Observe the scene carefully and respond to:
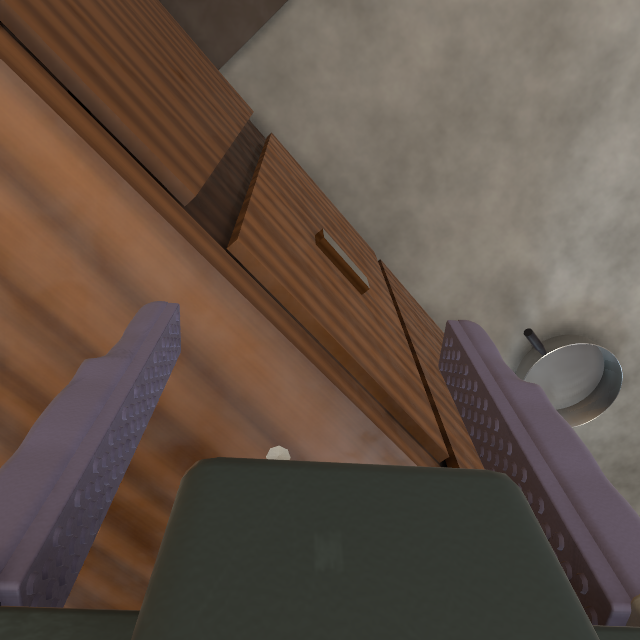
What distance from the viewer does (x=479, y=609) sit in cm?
3.7

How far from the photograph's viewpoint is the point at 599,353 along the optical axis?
1.409m

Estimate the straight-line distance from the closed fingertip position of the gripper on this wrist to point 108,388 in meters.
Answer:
0.069

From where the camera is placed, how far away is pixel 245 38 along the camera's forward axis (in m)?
1.049

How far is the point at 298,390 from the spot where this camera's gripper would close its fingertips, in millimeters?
242

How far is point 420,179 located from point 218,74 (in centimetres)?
47.8

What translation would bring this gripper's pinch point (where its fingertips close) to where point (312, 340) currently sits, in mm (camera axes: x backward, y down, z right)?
(-259, 11, -4)

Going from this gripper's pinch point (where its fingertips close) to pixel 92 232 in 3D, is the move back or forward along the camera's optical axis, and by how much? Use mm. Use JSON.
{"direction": "forward", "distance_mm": 177}

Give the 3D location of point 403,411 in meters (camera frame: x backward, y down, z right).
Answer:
(-0.565, 0.095, 0.087)

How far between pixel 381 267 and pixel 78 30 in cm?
76.7

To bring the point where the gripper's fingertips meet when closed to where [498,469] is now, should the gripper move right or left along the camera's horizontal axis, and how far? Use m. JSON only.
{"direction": "right", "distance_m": 0.042}

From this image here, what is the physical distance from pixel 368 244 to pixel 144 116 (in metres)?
0.823

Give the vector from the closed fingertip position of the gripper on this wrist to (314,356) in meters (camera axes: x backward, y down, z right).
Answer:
(-0.239, 0.023, -0.002)

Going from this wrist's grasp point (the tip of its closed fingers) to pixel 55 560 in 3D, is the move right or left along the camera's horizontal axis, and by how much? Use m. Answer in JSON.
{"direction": "left", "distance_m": 0.038}

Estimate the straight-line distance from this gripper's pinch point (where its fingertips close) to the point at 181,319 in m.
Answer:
0.227

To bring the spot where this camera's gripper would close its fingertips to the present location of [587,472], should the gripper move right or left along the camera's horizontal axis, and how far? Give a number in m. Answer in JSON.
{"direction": "right", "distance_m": 0.053}

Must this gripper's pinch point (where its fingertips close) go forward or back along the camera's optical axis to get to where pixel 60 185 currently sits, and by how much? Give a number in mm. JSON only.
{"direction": "forward", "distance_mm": 163}

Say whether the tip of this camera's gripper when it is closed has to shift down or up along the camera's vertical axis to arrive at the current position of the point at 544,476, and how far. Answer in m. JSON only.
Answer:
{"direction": "down", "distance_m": 0.024}

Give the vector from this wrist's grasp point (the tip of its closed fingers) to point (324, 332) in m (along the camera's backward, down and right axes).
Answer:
(-0.351, 0.007, 0.007)

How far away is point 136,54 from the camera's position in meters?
0.596
